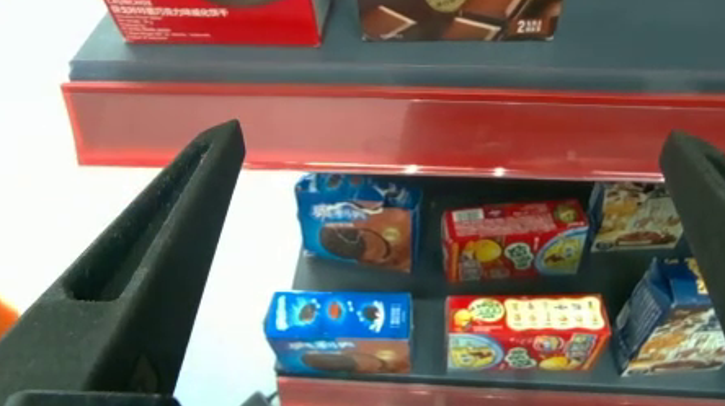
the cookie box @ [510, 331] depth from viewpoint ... 48.6 cm
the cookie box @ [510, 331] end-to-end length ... 14.8 cm
